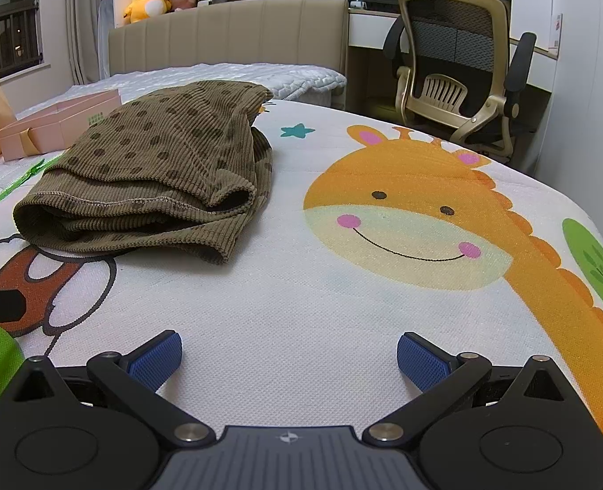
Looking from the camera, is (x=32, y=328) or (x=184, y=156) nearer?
(x=32, y=328)

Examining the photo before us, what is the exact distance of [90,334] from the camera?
0.14 metres

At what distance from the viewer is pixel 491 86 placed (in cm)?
84.8

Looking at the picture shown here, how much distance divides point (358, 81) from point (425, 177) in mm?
1332

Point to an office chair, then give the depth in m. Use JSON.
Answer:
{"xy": [457, 68], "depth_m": 0.985}

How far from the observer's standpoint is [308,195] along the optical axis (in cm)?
26.8

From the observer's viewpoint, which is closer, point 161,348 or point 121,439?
point 121,439

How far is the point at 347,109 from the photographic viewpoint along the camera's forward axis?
1.47m

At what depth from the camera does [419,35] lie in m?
1.06

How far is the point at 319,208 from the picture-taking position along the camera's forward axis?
251mm

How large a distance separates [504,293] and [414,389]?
9.9cm

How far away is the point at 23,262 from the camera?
0.598ft

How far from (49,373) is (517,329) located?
0.696 feet

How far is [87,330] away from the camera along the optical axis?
14.6cm

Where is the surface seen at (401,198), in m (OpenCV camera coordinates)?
(0.085, -0.040, 0.270)

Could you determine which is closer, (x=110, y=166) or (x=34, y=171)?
(x=110, y=166)

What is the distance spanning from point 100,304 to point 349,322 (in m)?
0.14

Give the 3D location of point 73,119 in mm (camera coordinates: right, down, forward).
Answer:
(-373, -213, 424)
